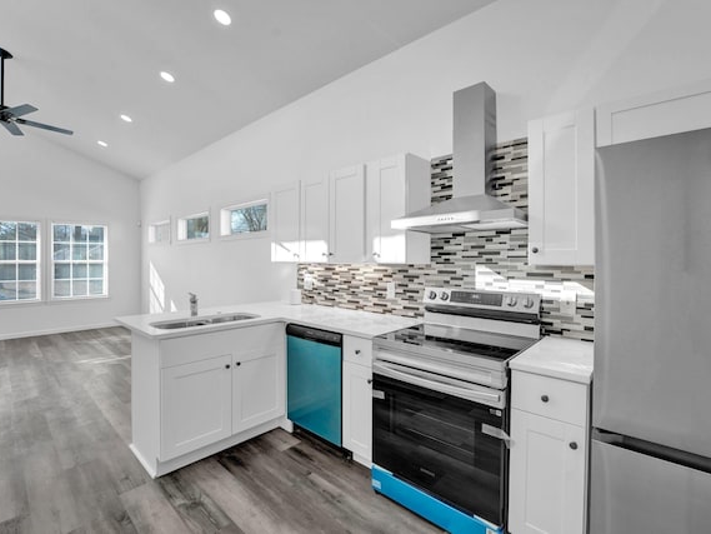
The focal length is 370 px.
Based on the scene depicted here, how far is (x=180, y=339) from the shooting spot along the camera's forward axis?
8.03ft

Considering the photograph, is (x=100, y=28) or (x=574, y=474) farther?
(x=100, y=28)

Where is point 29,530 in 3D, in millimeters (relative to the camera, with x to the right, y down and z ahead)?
(-1735, 1403, 1974)

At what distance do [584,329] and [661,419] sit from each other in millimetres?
856

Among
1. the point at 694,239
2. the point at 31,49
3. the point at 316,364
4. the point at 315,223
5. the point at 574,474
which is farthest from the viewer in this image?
the point at 31,49

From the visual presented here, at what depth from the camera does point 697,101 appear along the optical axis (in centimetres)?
151

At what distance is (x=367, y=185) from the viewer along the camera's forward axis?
277 centimetres

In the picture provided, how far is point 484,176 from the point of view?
230 cm

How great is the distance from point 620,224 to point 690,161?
0.28 meters

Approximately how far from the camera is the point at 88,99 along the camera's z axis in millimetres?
4964

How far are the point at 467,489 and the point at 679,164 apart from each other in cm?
168

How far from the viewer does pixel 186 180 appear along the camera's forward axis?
6.24 metres

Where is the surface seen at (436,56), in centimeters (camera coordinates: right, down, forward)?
(63, -162, 280)

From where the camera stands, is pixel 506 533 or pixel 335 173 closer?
pixel 506 533

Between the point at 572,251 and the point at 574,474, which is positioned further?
the point at 572,251

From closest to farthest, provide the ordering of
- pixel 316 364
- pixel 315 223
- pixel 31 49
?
pixel 316 364, pixel 315 223, pixel 31 49

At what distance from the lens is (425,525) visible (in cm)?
199

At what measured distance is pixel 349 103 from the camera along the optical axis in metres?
3.48

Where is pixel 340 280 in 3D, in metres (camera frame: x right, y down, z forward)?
(-0.14, 0.13, 3.57)

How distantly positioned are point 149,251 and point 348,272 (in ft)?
19.6

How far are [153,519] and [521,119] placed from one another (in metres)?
3.25

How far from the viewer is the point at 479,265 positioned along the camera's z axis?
2.52 meters

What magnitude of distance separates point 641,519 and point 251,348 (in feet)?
7.87
